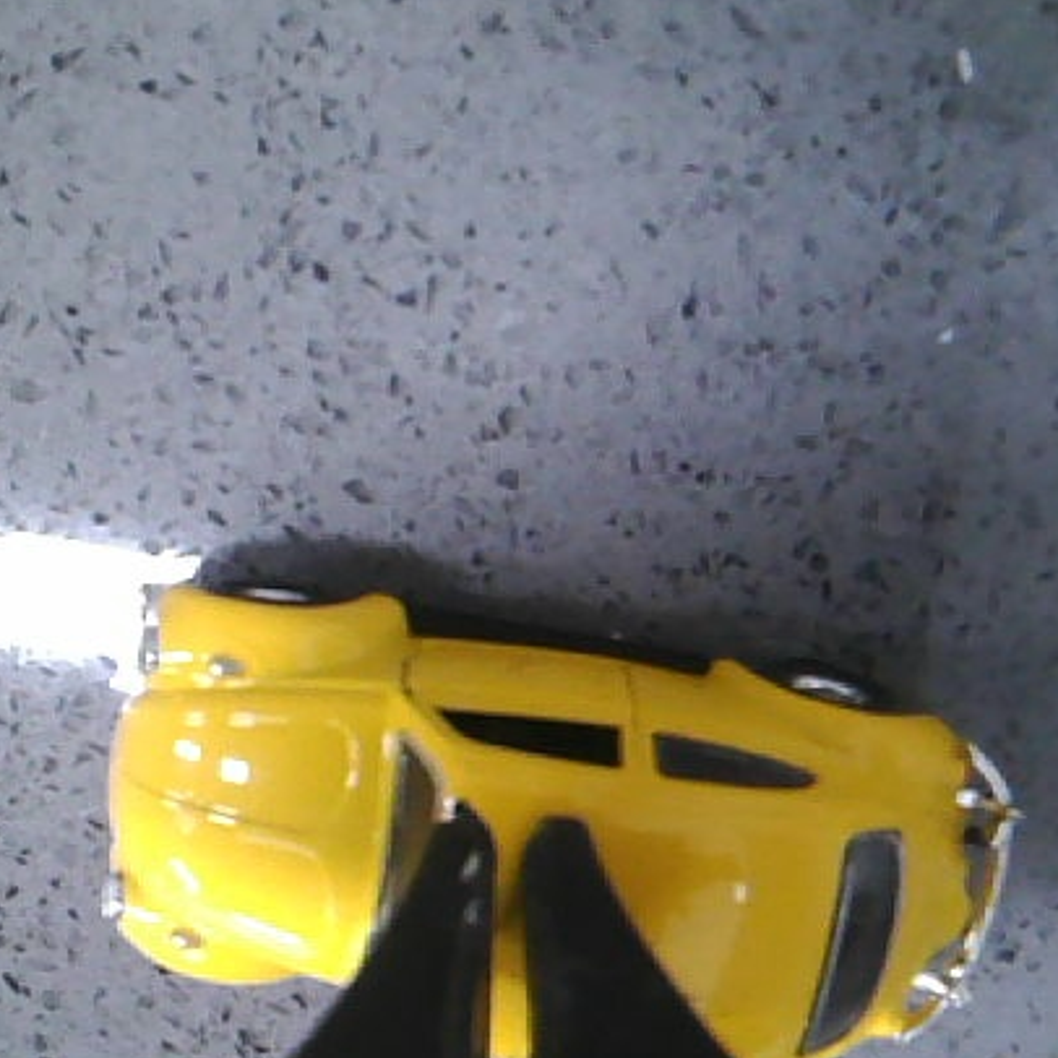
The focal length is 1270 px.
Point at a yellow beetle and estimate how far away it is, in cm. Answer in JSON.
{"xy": [806, 843], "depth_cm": 13.3}
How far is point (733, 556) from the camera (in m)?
0.162
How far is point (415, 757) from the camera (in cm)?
13.1
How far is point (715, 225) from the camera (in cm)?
15.5
